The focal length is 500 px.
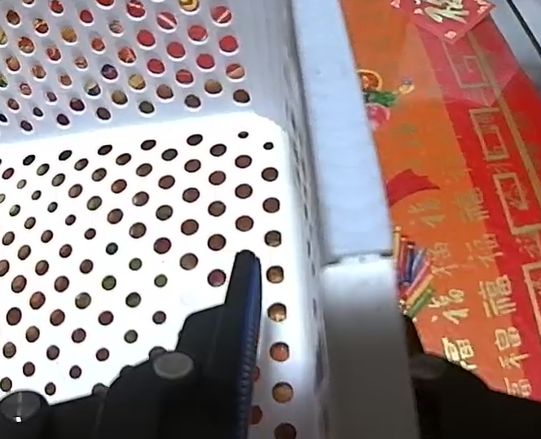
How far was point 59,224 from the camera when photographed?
8.66 inches

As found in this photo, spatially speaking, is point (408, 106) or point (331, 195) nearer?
point (331, 195)

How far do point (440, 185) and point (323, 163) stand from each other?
0.517ft

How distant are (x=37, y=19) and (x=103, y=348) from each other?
0.141 m

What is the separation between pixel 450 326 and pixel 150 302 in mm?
120

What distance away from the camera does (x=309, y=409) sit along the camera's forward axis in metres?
0.172

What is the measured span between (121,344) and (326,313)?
14.1 centimetres

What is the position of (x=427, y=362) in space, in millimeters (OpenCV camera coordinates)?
(28, 27, 87)

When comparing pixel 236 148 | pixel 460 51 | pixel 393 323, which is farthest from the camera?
pixel 460 51

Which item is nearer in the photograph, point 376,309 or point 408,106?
point 376,309

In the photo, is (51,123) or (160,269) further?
(51,123)

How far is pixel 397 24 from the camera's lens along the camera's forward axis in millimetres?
272

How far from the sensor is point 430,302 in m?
0.196

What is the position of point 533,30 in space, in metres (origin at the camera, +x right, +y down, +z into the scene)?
(0.246, -0.169, 0.398)

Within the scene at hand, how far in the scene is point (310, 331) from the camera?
0.601 ft

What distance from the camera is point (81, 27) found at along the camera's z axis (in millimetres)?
191

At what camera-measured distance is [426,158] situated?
0.227 meters

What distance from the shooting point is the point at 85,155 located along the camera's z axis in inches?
9.30

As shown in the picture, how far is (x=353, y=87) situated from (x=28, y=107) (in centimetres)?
19.8

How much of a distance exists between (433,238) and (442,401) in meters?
0.140

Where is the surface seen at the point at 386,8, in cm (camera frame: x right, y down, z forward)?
(7.1, -12.7, 28.0)

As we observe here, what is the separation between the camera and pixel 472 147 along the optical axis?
22.7cm

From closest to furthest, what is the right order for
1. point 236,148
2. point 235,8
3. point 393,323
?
point 393,323
point 235,8
point 236,148
